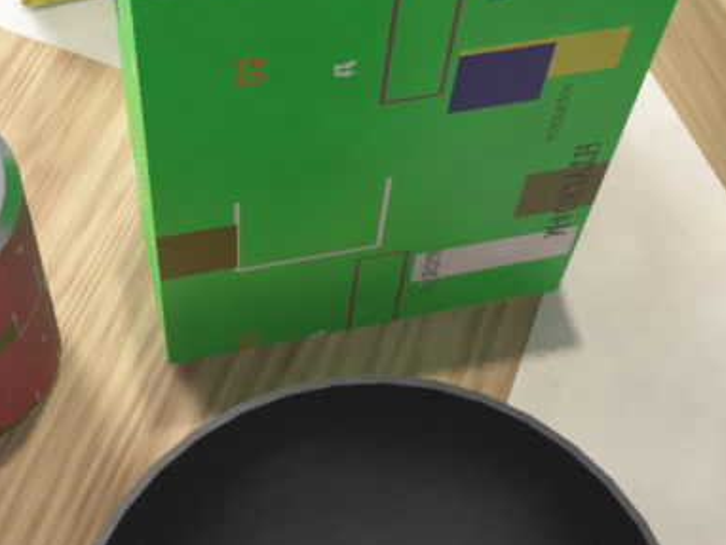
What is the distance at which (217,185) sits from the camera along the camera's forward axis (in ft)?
1.310

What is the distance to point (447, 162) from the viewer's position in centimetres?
42.0

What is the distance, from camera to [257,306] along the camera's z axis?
472 millimetres

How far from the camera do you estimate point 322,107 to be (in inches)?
14.89

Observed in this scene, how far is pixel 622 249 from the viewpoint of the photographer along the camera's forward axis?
1.748 feet

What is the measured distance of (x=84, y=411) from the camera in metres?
0.483
